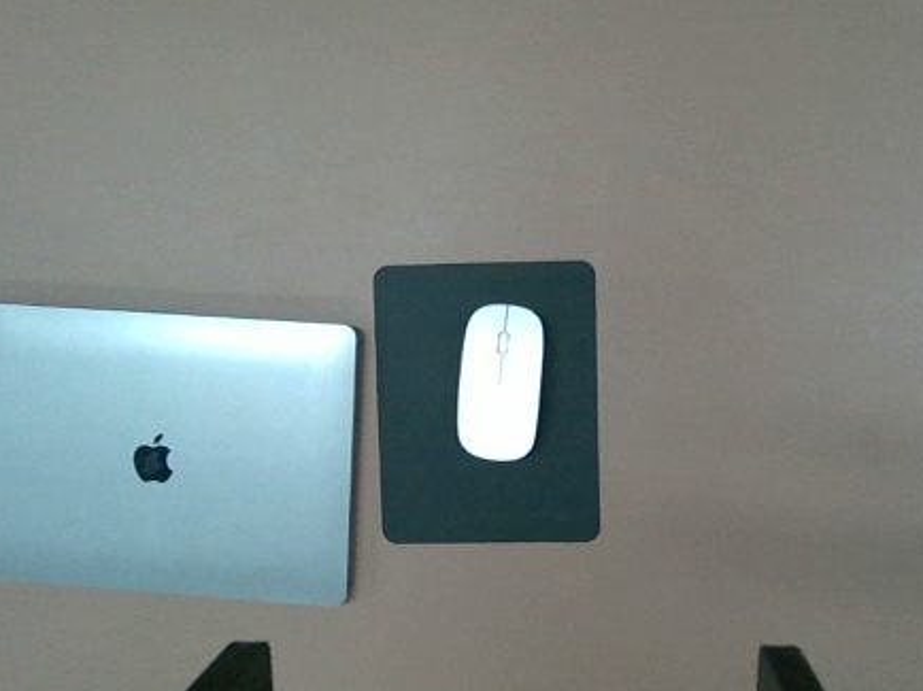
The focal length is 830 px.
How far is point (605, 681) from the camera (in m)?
0.62
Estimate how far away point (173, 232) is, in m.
0.61
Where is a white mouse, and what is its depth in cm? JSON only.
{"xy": [500, 383], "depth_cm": 59.5}
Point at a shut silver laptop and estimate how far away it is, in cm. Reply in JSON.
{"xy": [156, 451], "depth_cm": 61.5}
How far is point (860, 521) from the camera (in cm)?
61.1
